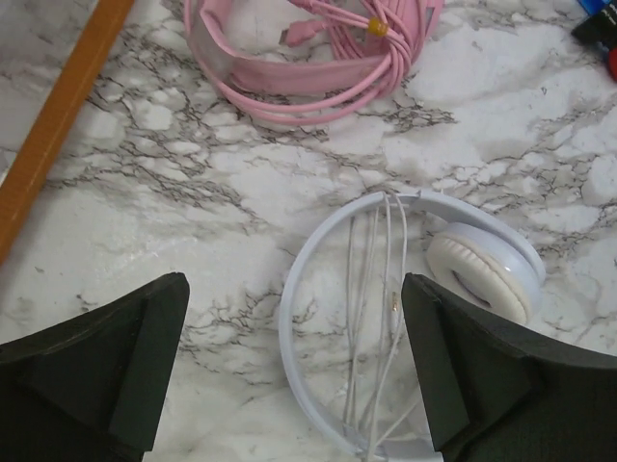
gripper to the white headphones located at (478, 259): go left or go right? right
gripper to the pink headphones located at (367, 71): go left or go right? right
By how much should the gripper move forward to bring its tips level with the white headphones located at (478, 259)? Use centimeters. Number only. 6.6
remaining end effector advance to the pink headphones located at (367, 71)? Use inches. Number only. 7.3
